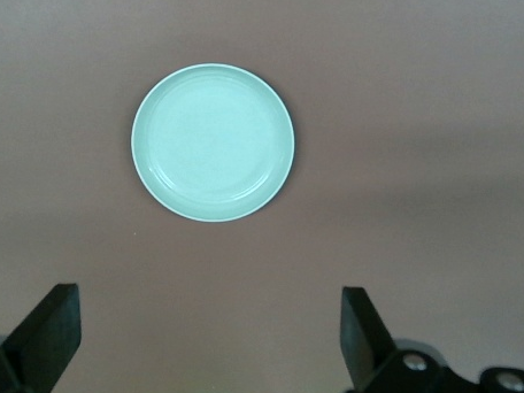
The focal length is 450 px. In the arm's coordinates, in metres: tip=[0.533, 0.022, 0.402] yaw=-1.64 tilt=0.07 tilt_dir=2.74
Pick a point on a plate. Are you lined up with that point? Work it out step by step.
Plate: at (212, 132)
Where the gripper would land: (239, 125)
Gap right in the image ≈ -0.035 m
Gap up in the image ≈ -0.008 m
Image right, in the arm's axes = (cos(yaw), sin(yaw)) = (cos(-1.64), sin(-1.64)) = (-0.069, -0.998)
Image up, in the arm's axes = (-sin(yaw), cos(yaw)) = (0.998, -0.069)
Move = gap right × image right + gap up × image up = -0.035 × (-0.069, -0.998) + (-0.008) × (0.998, -0.069) = (-0.006, 0.035) m
Target = tip + move = (0.533, 0.022) + (-0.006, 0.035) = (0.527, 0.057) m
Length of the move = √((-0.006)² + 0.035²) = 0.036 m
Lined up (within 0.02 m)? 0.036 ≥ 0.02, so no
